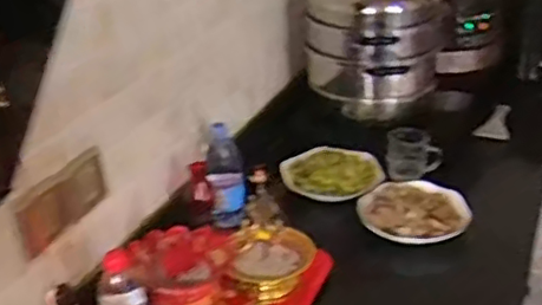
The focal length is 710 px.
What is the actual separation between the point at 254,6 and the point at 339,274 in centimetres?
56.9

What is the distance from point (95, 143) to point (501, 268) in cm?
86.7

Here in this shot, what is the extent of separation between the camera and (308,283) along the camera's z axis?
3.790 ft

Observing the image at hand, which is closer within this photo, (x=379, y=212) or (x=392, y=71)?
(x=379, y=212)

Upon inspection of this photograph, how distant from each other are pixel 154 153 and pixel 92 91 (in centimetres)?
20.6

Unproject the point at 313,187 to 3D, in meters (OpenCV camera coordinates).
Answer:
(0.084, 0.070, 1.416)

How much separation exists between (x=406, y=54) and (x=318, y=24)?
19.9 cm

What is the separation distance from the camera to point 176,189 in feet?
3.906

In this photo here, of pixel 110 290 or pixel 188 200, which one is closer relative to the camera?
pixel 110 290

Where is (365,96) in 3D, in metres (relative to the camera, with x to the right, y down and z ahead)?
(0.206, -0.122, 1.566)

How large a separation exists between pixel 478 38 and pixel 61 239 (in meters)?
1.196

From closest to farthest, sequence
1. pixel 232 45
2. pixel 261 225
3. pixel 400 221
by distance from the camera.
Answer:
pixel 261 225
pixel 400 221
pixel 232 45

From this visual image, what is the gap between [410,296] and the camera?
1.434 meters

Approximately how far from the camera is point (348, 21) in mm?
1509

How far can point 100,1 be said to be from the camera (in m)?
0.991

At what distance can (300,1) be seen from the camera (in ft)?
5.041

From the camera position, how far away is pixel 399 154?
1472 millimetres

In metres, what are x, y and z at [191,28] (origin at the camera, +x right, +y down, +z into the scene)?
(-0.140, -0.218, 1.258)

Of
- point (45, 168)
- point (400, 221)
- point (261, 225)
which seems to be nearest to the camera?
point (45, 168)

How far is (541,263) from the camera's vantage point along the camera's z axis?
2.430 meters

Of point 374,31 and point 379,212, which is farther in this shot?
point 374,31

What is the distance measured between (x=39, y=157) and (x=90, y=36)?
189 millimetres

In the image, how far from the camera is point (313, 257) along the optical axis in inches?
45.84
